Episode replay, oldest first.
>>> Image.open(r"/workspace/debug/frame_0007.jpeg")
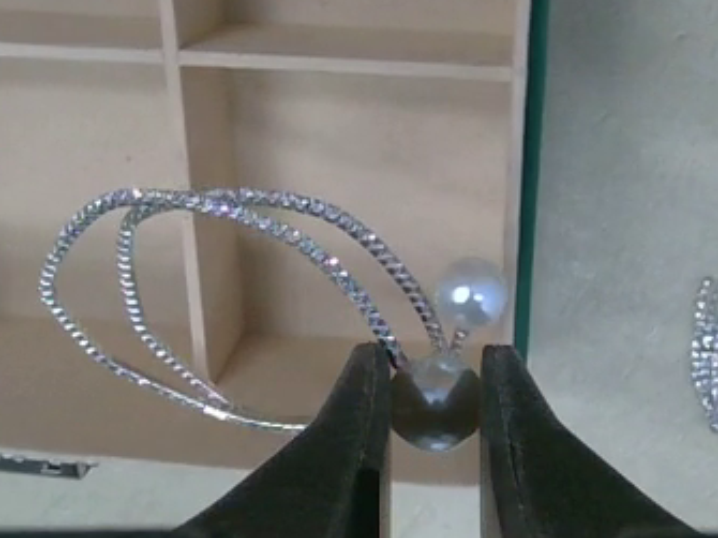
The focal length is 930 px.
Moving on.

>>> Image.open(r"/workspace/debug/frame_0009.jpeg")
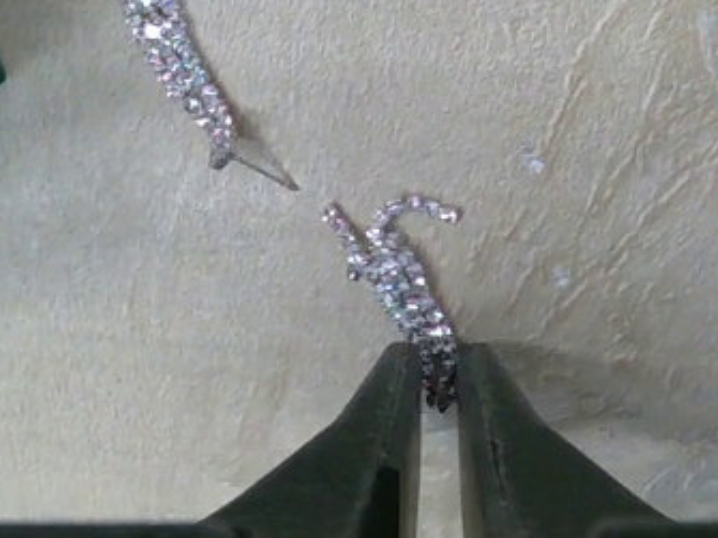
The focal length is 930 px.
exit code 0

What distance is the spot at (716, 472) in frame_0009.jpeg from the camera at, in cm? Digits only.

15.1

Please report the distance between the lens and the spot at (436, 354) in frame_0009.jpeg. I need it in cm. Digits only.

15.2

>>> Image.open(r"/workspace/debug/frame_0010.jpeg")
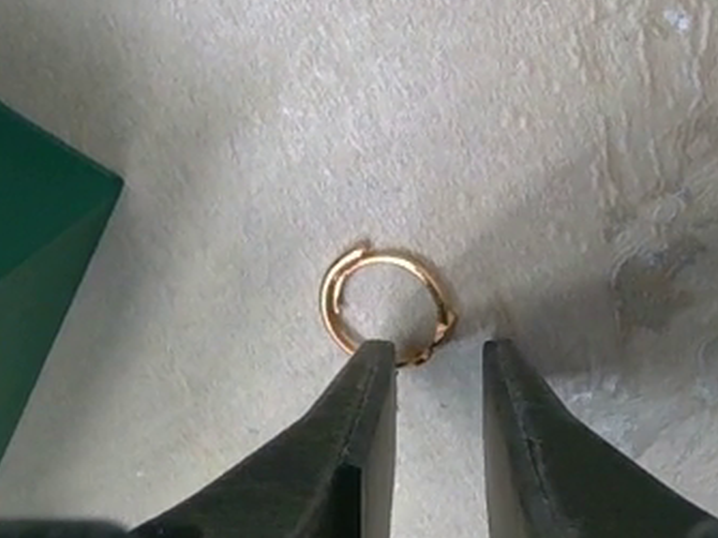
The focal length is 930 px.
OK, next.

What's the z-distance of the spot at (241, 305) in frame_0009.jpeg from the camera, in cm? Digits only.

15.6

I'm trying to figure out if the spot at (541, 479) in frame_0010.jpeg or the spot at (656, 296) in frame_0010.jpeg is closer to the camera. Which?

spot at (541, 479) in frame_0010.jpeg

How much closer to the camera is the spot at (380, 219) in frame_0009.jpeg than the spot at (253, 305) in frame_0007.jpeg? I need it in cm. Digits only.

9.9

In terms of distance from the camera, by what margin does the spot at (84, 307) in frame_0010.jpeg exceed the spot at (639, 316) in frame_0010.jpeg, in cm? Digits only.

3.4

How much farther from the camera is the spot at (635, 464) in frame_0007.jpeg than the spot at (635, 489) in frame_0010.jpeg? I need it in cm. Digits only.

17.0

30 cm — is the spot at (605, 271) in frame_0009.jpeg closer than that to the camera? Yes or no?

yes

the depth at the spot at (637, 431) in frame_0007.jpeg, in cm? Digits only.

25.0

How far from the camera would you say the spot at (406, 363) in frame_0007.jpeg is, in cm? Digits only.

14.6

